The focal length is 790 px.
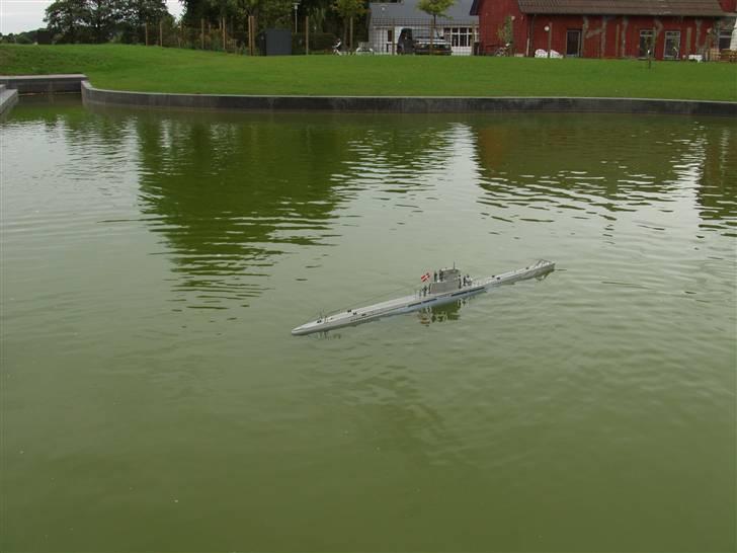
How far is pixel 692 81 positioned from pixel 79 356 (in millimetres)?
40718

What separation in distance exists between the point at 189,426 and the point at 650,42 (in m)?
55.9

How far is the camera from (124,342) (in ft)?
33.8

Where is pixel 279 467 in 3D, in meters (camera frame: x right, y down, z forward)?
(-0.85, 1.83, 7.55)

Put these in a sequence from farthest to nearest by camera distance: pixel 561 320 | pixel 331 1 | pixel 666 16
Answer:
pixel 331 1
pixel 666 16
pixel 561 320

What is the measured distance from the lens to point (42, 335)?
34.6 feet

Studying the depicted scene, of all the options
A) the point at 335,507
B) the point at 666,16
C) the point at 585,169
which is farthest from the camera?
the point at 666,16

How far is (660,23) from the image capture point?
5628cm

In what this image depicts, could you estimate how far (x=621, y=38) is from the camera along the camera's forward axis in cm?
5631

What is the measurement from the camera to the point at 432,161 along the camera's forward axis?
23.7m

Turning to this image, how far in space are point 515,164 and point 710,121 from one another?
16036 millimetres

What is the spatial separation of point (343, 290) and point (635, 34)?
169ft

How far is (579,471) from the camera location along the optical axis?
759 centimetres

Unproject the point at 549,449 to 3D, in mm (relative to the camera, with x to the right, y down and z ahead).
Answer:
(1818, 1737, 7926)

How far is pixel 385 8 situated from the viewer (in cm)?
7606

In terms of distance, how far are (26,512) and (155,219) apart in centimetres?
1027

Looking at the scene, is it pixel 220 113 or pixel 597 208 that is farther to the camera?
pixel 220 113

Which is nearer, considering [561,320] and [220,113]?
[561,320]

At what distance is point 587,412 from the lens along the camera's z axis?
8.64m

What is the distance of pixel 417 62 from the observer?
4697 cm

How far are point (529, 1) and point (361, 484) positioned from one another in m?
54.5

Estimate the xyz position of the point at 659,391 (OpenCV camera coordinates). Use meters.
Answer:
(3.37, 1.33, 9.12)
